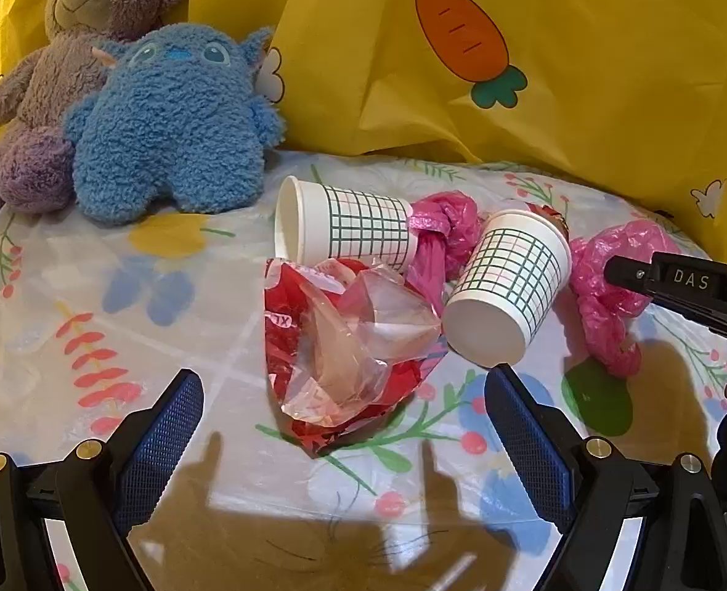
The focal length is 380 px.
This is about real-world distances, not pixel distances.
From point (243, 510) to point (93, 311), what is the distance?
0.153m

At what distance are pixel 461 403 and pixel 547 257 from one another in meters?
0.094

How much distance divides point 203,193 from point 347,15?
0.593 feet

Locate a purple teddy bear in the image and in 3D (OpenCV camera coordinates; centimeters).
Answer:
(66, 65), at (-31.8, -24.3, 24.8)

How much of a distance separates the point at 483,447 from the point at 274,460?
3.92 inches

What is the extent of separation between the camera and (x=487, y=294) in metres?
0.178

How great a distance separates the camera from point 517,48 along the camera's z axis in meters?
0.313

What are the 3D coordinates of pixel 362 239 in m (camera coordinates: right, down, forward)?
(0.000, -0.031, 0.207)

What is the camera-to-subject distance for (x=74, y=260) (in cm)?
21.1

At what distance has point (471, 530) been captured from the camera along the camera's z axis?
5.39 inches

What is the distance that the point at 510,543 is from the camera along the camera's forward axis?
5.19 inches

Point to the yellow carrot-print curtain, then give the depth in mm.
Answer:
(534, 3), 265 mm

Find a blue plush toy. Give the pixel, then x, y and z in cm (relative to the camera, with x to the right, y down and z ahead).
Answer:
(177, 126), at (-14.0, -12.6, 23.7)

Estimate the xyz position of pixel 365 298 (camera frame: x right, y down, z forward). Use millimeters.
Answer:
(1, 1, 148)

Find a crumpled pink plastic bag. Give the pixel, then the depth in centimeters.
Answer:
(611, 293), 19.1 centimeters

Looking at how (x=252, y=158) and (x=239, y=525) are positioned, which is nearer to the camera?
(x=239, y=525)

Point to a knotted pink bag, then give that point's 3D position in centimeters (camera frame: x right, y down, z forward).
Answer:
(442,231), at (4.8, -3.9, 22.3)

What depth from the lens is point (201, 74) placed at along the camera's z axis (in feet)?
0.801

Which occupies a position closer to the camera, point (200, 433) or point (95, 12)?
point (200, 433)

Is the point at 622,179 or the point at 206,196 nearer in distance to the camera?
the point at 206,196

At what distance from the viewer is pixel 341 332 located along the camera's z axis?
13.6cm

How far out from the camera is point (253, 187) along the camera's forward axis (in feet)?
0.916
